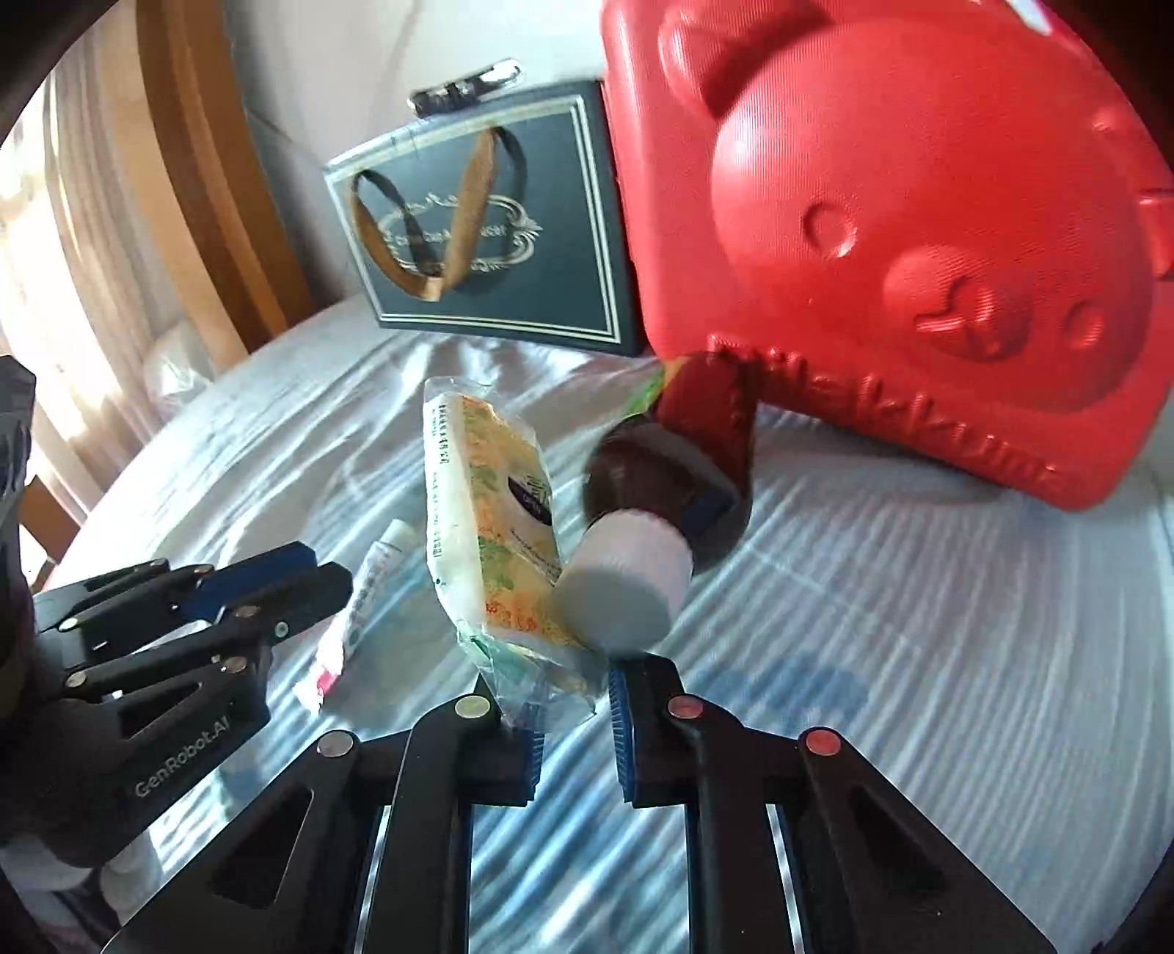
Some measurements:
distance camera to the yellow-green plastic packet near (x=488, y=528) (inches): 4
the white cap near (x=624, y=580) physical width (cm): 3
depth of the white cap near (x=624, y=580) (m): 0.09
